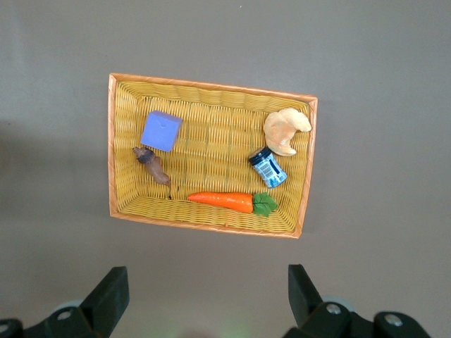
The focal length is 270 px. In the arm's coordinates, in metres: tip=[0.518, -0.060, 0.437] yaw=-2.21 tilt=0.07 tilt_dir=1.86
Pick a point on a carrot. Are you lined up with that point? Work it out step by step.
Carrot: at (237, 201)
Going straight down, the gripper lands at: (228, 164)
Error right in the image ≈ 0.018 m
Error up in the image ≈ -0.073 m
Image right, in the arm's axes = (cos(yaw), sin(yaw)) = (cos(-2.21), sin(-2.21)) = (-0.597, -0.803)
Image up, in the arm's axes = (-sin(yaw), cos(yaw)) = (0.803, -0.597)
Move = error right · image right + error up · image up = 0.018 · (-0.597, -0.803) + (-0.073) · (0.803, -0.597) = (-0.069, 0.029) m
Target = tip + move = (0.518, -0.060) + (-0.069, 0.029) = (0.449, -0.031) m
Length of the move = √((-0.069)² + 0.029²) = 0.075 m
Lined up (within 0.02 m)? 0.075 ≥ 0.02, so no
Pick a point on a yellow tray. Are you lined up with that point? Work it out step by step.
Yellow tray: at (221, 130)
Going straight down, the gripper lands at: (228, 164)
Error right in the image ≈ -0.012 m
Error up in the image ≈ 0.070 m
Image right, in the arm's axes = (cos(yaw), sin(yaw)) = (cos(-2.21), sin(-2.21)) = (-0.597, -0.803)
Image up, in the arm's axes = (-sin(yaw), cos(yaw)) = (0.803, -0.597)
Move = error right · image right + error up · image up = -0.012 · (-0.597, -0.803) + 0.070 · (0.803, -0.597) = (0.063, -0.032) m
Target = tip + move = (0.518, -0.060) + (0.063, -0.032) = (0.581, -0.092) m
Length of the move = √(0.063² + (-0.032)²) = 0.071 m
Lined up (within 0.02 m)? 0.071 ≥ 0.02, so no
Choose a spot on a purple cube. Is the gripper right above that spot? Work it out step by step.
Purple cube: at (162, 127)
Going straight down, the gripper lands at: (228, 164)
Error right in the image ≈ -0.120 m
Error up in the image ≈ 0.081 m
Image right, in the arm's axes = (cos(yaw), sin(yaw)) = (cos(-2.21), sin(-2.21)) = (-0.597, -0.803)
Image up, in the arm's axes = (-sin(yaw), cos(yaw)) = (0.803, -0.597)
Move = error right · image right + error up · image up = -0.120 · (-0.597, -0.803) + 0.081 · (0.803, -0.597) = (0.137, 0.048) m
Target = tip + move = (0.518, -0.060) + (0.137, 0.048) = (0.655, -0.012) m
Length of the move = √(0.137² + 0.048²) = 0.145 m
Lined up (within 0.02 m)? 0.145 ≥ 0.02, so no
